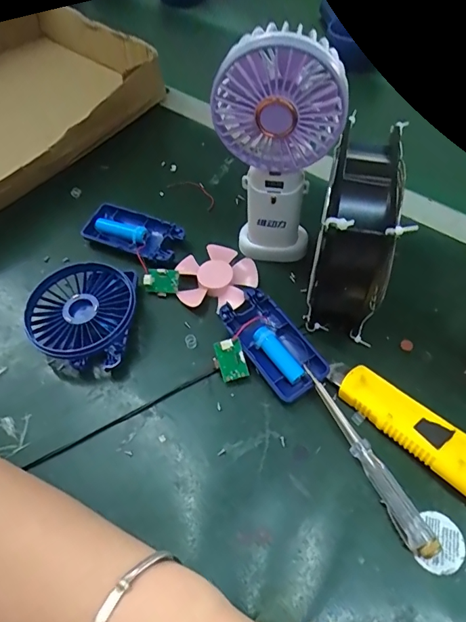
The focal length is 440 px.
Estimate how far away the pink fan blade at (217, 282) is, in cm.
39.2
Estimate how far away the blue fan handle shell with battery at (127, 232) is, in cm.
42.4
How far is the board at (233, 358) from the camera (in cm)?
33.8
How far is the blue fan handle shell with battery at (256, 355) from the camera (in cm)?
34.8
